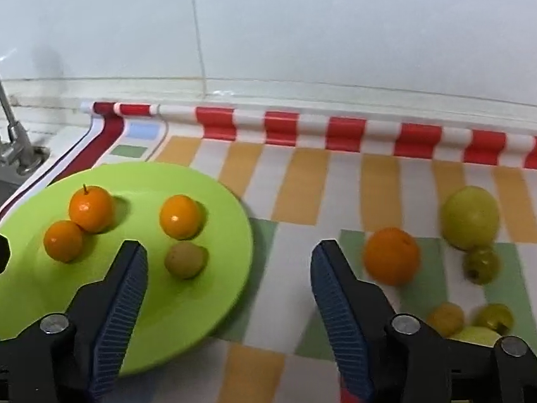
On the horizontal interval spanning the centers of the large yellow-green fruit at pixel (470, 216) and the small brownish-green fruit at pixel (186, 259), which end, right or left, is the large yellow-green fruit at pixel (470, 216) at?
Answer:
Right.
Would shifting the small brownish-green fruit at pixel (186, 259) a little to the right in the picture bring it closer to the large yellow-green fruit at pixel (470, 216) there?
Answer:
Yes.
